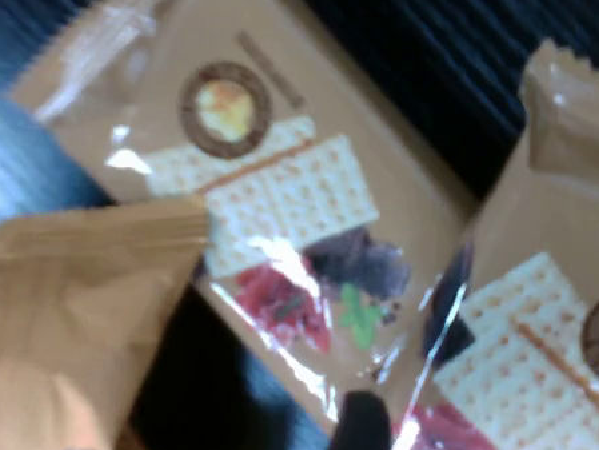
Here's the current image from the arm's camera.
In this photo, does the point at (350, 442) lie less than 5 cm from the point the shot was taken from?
No

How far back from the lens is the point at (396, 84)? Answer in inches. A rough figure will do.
~6 in

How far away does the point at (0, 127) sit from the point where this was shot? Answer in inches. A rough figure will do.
~7 in

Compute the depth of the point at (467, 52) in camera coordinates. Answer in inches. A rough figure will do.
~6 in

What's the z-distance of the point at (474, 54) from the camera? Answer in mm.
~159 mm

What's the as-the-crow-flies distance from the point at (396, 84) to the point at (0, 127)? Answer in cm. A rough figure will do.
~9 cm

